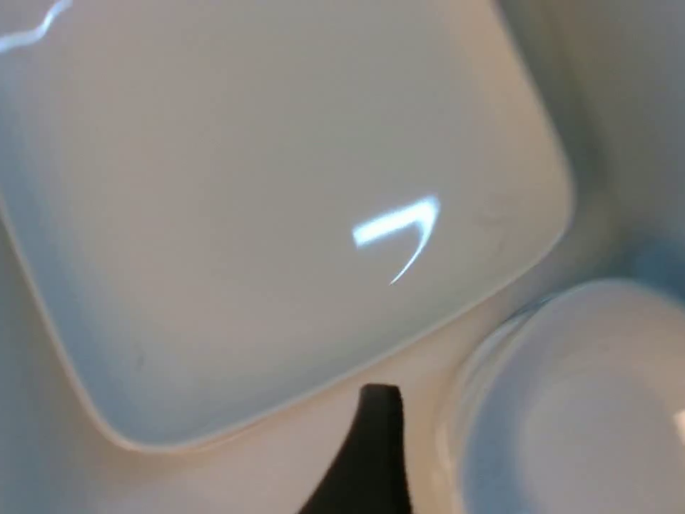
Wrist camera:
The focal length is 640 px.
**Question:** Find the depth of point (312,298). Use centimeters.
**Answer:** That's 29.3 centimeters.

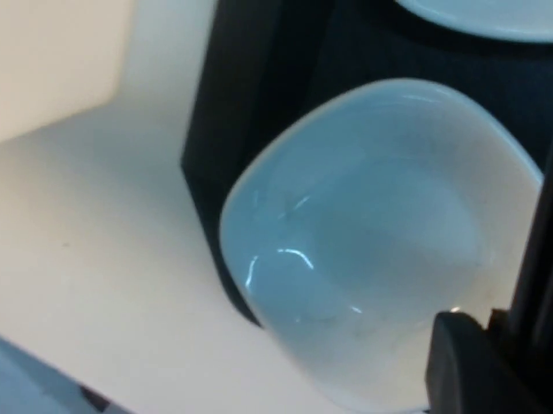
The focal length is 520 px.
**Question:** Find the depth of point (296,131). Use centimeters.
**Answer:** That's 21.8 centimeters.

